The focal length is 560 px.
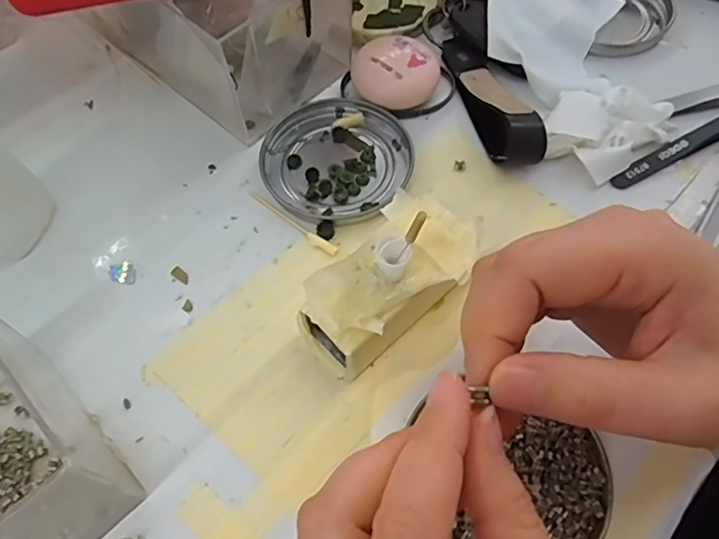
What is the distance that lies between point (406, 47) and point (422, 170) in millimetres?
73

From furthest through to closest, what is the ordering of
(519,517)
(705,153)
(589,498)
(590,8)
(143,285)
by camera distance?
(590,8), (705,153), (143,285), (589,498), (519,517)

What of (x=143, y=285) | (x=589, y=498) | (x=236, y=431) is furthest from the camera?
(x=143, y=285)

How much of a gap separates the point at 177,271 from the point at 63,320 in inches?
2.19

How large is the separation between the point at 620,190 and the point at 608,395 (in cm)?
17.1

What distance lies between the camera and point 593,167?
11.24 inches

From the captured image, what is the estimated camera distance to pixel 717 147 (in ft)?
1.00

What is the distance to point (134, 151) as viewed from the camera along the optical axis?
312 millimetres

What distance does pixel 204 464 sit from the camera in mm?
230

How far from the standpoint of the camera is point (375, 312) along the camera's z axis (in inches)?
8.79

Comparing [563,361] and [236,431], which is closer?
[563,361]

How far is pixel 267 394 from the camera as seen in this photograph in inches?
9.59

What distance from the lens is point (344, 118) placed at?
31.4 cm

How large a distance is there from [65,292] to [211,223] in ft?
0.25

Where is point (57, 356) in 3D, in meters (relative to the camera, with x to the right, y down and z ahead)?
(-0.136, 0.039, 0.252)

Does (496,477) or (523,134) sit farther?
(523,134)

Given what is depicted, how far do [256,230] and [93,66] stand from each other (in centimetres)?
16.4

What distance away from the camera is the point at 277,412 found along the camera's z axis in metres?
0.24

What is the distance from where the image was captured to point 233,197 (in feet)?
0.97

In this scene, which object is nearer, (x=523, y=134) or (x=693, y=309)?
(x=693, y=309)

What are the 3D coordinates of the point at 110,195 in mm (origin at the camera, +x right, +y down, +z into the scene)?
(-132, -39, 297)

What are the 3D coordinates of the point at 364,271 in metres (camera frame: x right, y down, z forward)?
(0.002, 0.001, 0.234)

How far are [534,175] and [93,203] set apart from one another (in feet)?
0.77
